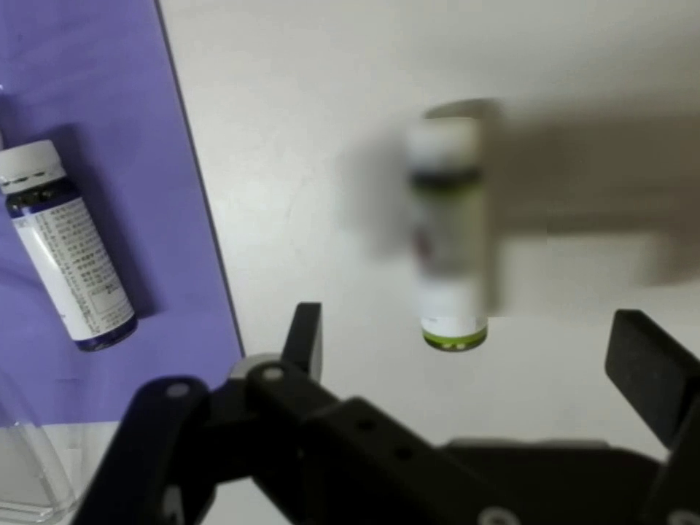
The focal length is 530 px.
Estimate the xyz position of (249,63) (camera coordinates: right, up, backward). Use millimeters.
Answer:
(-34, 67, -182)

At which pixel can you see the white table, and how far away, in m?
(278, 125), 0.189 m

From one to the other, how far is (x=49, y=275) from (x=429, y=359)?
0.147m

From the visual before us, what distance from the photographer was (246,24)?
178 mm

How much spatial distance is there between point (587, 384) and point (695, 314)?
0.047 m

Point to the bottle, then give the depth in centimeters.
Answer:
(450, 241), 17.2 centimeters

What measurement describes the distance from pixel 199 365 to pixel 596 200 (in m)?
0.171

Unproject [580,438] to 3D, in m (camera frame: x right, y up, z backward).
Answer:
(0.096, -0.073, -0.219)

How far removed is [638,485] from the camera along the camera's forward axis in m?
0.085

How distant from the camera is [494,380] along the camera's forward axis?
8.47 inches

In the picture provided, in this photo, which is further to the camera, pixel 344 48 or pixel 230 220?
pixel 230 220

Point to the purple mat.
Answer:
(184, 365)

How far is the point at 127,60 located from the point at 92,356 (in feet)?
0.419

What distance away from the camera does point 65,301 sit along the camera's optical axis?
0.660 ft

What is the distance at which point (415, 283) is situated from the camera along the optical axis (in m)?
0.204

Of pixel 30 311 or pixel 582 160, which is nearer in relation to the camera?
pixel 582 160

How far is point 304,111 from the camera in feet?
0.609

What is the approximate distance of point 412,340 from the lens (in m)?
0.213

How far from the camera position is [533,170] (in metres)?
0.182

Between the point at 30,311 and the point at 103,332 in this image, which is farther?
the point at 30,311
